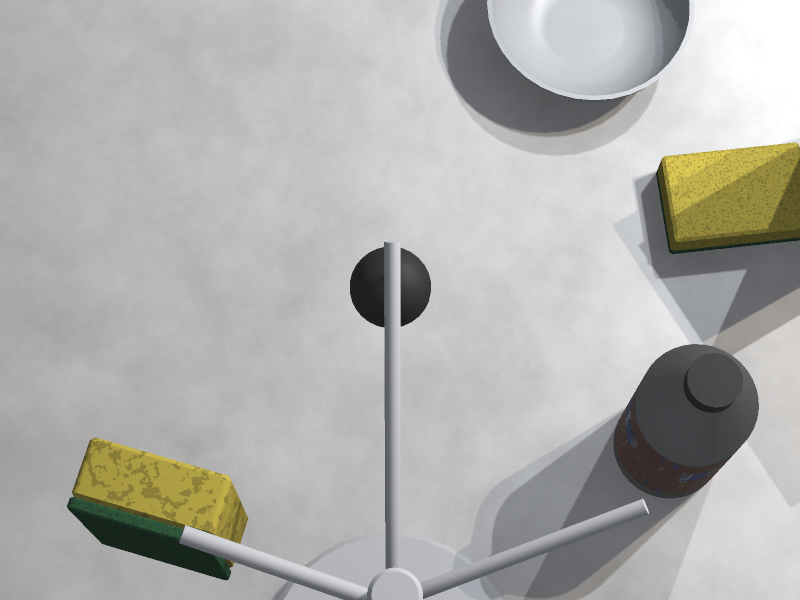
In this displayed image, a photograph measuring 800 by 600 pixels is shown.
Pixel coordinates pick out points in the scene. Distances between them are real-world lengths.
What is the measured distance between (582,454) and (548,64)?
262 mm

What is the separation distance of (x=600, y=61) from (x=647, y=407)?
0.288 m

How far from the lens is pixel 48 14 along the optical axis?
3.978 feet

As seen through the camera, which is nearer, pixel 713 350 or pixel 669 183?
pixel 713 350

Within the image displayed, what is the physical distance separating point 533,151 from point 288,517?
0.943 feet

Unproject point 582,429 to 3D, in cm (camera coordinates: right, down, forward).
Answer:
(11.4, 8.1, 113.6)

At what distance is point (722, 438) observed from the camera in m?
1.003

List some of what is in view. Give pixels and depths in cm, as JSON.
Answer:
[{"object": "ball", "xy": [373, 287], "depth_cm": 86.8}]

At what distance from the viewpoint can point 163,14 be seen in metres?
1.213

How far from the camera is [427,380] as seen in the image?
114.4 cm

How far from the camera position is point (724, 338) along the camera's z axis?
1.154 meters

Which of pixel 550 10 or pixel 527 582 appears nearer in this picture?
pixel 527 582

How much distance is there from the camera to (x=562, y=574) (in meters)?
1.111

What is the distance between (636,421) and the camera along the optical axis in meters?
1.037

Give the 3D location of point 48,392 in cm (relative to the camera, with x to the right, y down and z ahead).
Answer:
(-22.0, 5.8, 113.9)

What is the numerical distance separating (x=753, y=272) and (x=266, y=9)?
0.365m

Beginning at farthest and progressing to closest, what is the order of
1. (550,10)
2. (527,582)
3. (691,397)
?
(550,10), (527,582), (691,397)

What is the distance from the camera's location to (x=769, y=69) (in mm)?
1207
